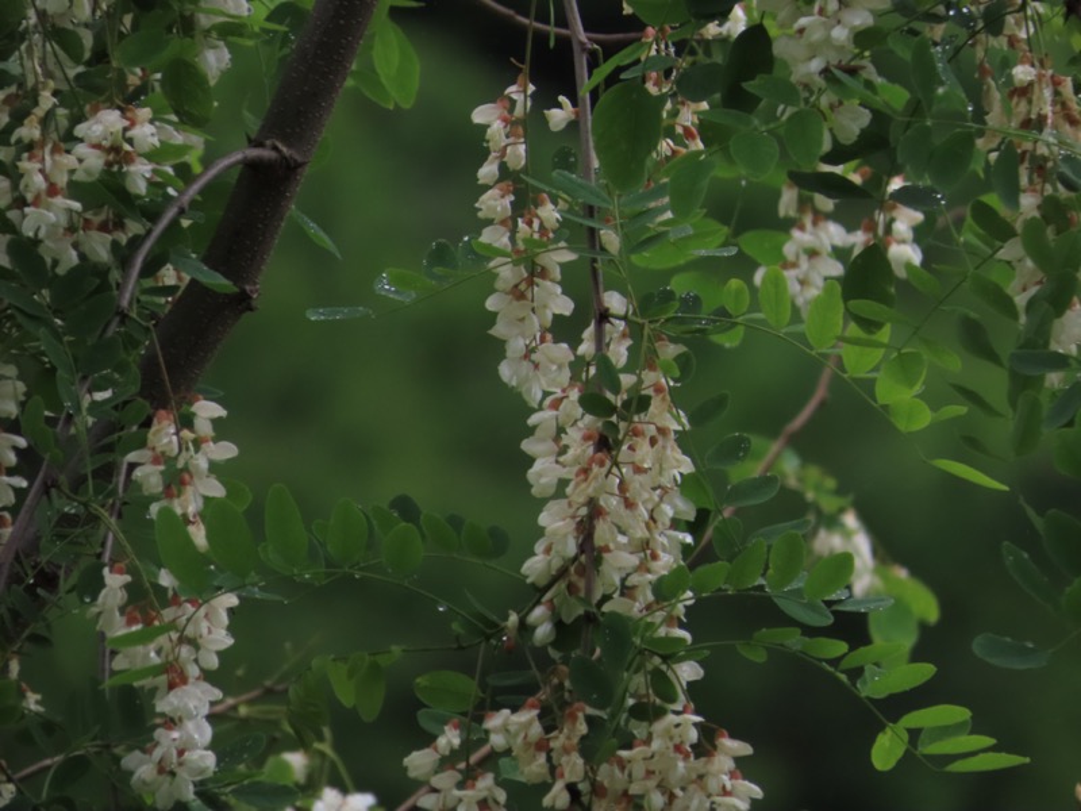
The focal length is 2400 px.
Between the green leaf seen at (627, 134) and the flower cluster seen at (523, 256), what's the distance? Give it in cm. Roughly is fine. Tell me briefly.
My estimate is 7 centimetres.

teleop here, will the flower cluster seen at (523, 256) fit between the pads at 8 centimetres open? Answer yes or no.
Yes

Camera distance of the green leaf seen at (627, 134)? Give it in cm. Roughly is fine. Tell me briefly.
95 centimetres, roughly.

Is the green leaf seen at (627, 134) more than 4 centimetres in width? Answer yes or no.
No

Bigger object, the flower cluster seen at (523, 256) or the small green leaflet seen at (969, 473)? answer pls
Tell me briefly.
It's the flower cluster.

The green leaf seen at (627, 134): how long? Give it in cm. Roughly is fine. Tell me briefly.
It's 4 centimetres long.

